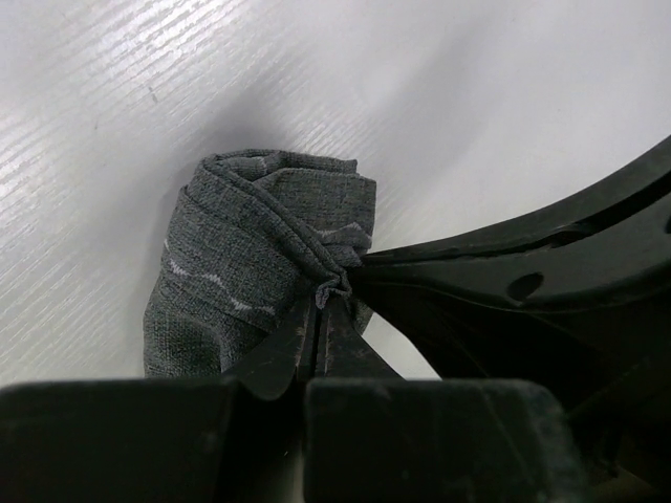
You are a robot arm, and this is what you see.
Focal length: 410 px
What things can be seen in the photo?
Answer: A bundled fabric item, black gripper parts and a pale surface are in view.
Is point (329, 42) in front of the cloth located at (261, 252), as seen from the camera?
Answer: no
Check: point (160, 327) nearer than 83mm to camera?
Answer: no
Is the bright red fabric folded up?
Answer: It's folded, but it's dark grey, not red.
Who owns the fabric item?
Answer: The photo can't tell us that.
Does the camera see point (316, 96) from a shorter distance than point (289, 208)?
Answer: no
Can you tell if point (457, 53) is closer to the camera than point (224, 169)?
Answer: no
